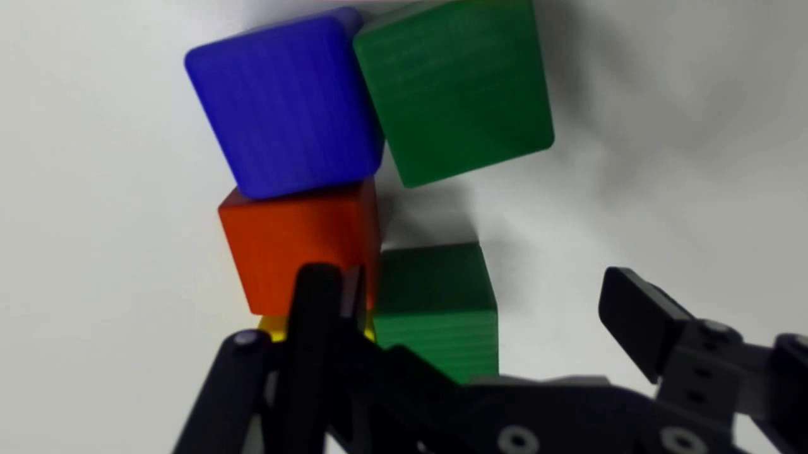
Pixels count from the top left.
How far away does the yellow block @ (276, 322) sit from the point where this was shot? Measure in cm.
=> 18.2
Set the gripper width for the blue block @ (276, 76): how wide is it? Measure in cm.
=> 4.9
